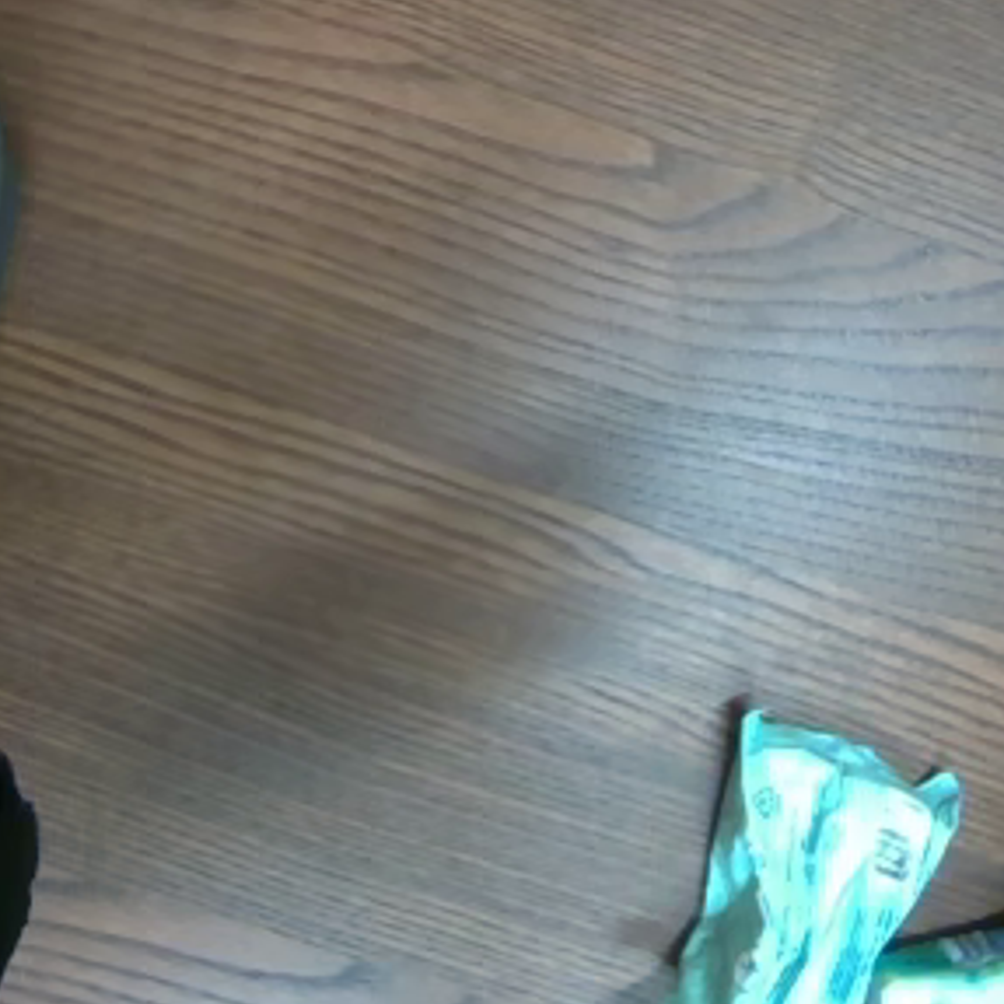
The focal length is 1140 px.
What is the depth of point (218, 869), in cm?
36.3
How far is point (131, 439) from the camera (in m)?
0.36
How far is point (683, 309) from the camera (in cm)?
37.8
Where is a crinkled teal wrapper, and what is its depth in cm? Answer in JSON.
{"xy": [830, 837], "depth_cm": 35.1}
